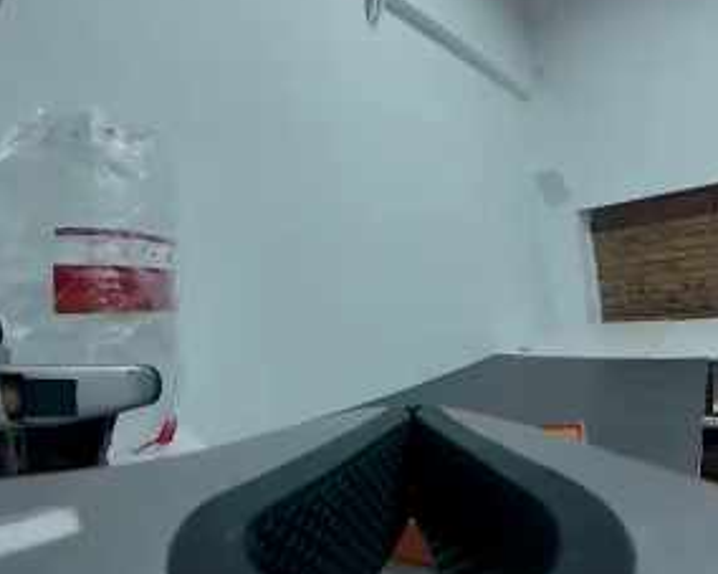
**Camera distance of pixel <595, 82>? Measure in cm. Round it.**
161

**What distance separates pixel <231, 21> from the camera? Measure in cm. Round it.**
80

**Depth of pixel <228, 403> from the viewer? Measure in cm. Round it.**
80

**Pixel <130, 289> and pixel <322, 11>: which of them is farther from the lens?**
pixel <322, 11>

